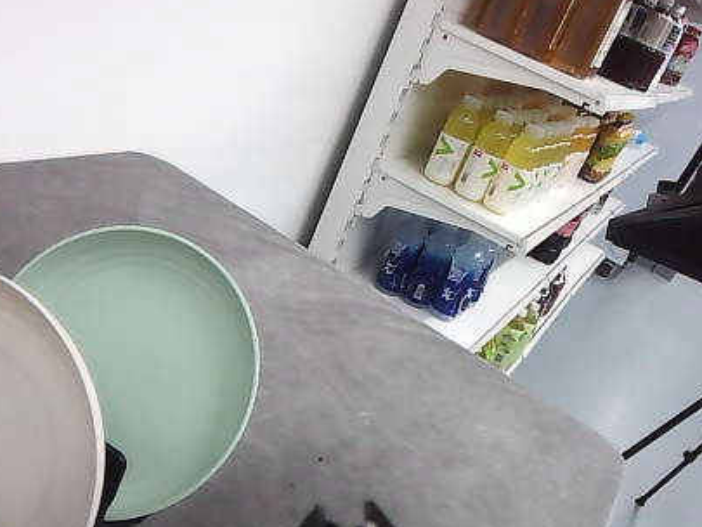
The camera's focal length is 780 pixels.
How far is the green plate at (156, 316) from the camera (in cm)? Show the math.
True size ≈ 19.3 cm
Edges: (107, 227), (202, 480)
Apparent size = √((202 - 107)² + (480 - 227)²) = 270 px
Distance from the camera = focal length · true size / apparent size = 780 · 19.3 / 270 = 55.8 cm
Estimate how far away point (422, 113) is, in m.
1.75
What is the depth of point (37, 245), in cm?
82.6
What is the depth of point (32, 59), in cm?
91.8
